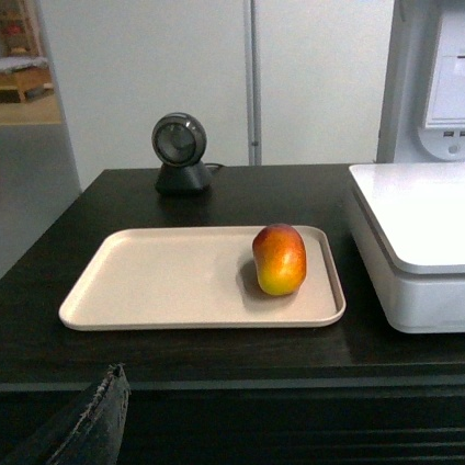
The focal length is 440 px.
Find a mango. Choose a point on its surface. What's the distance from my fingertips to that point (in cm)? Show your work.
Where the fingertips would meet: pixel (302, 372), depth ≈ 10.0 cm
Mango: pixel (280, 260), depth ≈ 47.1 cm
Ahead = object depth - fingertip depth = 47.1 - 10.0 = 37.1 cm
Right of the fingertips ≈ 0.8 cm
Down from the fingertips ≈ -3.6 cm
Distance = sqrt(ahead^2 + right^2 + down^2) = sqrt(37.1^2 + 0.8^2 + (-3.6)^2) = 37.3 cm
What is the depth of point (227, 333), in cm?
44.3
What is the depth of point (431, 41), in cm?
58.1
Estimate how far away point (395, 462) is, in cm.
44.4
